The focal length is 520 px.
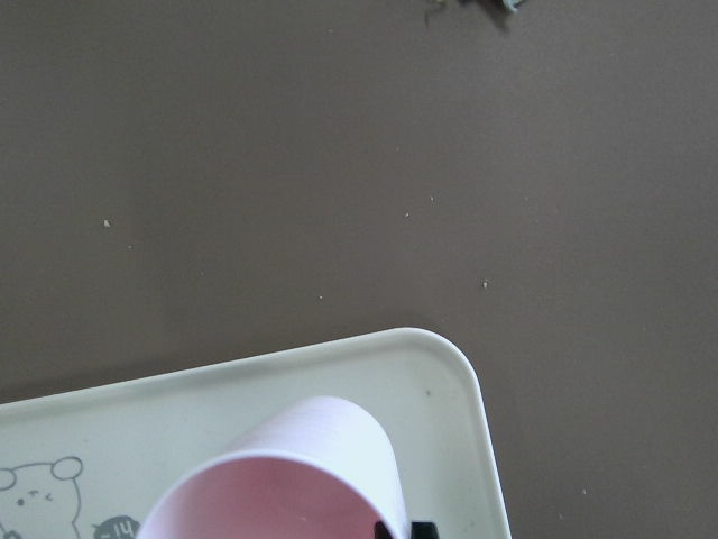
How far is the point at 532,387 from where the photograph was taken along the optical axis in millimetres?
257

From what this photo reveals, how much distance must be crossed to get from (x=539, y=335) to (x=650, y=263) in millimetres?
64

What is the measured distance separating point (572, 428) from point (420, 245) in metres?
0.12

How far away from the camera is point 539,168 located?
0.26 metres

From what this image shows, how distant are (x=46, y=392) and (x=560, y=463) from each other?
278 mm

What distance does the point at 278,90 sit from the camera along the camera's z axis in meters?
0.28

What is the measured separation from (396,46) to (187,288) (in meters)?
0.17

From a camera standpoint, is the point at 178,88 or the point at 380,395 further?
the point at 178,88

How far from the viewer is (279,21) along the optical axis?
283 millimetres

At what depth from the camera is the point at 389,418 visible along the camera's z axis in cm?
26.4

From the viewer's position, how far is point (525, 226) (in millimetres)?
261

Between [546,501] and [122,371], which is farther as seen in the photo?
[122,371]

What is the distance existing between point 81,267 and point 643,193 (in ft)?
0.99

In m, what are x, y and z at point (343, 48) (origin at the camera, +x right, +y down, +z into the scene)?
(-0.009, -0.117, 0.278)

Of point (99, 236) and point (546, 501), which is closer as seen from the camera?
point (546, 501)

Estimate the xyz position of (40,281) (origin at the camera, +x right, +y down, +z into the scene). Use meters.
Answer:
(-0.182, 0.008, 0.295)

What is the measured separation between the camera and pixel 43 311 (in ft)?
0.96

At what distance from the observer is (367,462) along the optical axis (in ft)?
0.64

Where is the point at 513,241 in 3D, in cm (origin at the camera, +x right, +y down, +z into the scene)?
(7.7, -1.3, 26.2)

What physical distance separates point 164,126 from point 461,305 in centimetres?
19.0

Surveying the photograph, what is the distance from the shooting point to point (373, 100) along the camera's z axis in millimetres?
274
